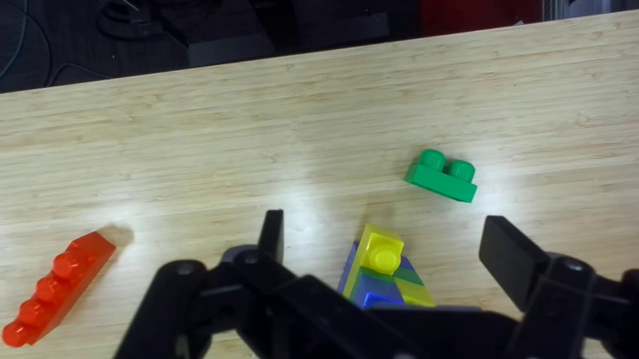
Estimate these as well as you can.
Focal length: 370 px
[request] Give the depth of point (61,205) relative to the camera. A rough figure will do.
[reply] 42 cm.
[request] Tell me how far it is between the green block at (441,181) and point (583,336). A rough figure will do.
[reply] 30 cm.
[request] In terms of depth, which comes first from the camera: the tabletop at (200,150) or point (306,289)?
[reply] Point (306,289).
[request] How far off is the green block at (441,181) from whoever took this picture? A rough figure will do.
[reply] 38 cm.
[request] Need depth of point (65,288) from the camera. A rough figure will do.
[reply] 39 cm.
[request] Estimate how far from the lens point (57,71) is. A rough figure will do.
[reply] 129 cm.
